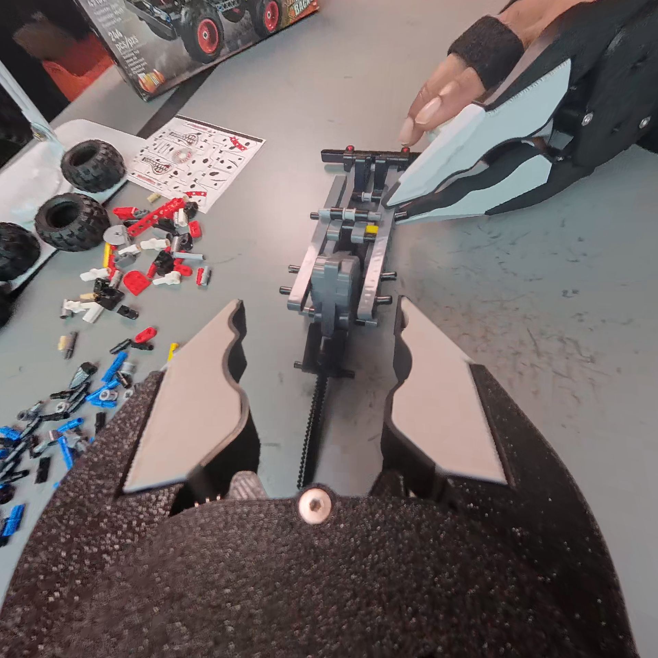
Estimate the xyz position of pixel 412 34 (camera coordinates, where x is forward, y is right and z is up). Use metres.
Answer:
(0.324, 0.098, 0.346)

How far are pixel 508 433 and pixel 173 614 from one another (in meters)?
0.08

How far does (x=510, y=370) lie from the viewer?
0.567 feet

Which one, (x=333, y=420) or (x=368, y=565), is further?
(x=333, y=420)

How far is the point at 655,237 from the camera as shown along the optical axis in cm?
19.2

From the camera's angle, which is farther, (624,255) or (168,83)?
(168,83)

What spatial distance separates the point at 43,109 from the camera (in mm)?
1416

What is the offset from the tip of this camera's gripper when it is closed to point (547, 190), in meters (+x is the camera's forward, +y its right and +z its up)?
(0.030, 0.145, 0.077)

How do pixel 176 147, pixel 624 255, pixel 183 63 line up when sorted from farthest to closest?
pixel 183 63, pixel 176 147, pixel 624 255

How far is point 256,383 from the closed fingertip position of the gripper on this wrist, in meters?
0.08

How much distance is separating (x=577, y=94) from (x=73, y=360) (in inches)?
14.73

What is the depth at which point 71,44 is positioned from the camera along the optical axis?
1.36 m

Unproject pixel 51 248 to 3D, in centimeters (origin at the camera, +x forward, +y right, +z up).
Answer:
(26.5, -26.7, 7.7)

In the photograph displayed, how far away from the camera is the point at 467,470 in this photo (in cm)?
6.2

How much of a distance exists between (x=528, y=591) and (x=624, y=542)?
0.531ft

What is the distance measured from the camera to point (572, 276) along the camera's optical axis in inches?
7.46

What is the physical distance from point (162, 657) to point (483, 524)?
0.177ft

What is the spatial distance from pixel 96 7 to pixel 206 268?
0.990ft

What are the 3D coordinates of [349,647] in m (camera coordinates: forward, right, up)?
(0.037, 0.003, -0.043)

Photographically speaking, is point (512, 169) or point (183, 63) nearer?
point (512, 169)

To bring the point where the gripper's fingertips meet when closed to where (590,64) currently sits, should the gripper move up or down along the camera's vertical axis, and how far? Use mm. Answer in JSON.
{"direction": "up", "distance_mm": 113}

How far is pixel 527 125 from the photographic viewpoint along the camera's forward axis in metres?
0.15

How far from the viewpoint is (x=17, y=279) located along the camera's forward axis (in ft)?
0.84

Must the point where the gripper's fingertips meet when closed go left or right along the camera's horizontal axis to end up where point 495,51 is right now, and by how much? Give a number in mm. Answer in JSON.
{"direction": "right", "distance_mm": 86}

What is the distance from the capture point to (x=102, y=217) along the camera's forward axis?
0.26 meters

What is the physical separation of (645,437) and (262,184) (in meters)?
0.33

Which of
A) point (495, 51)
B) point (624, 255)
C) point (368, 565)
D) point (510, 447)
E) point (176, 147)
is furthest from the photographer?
point (176, 147)
